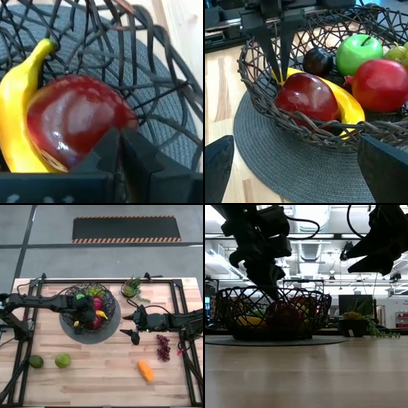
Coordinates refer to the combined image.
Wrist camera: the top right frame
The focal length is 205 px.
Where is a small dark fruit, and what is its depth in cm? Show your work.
Location: (318, 61)
Opposite edges: (304, 56), (333, 65)
Size in the image = √((333 - 304)² + (65 - 56)²) = 30 px
Actual size ≈ 5.4 cm
Distance = focal length · actual size / size in the image = 205 · 5.4 / 30 = 36.9 cm
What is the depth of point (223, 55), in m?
0.543
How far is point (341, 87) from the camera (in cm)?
36.6
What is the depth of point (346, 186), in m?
0.251
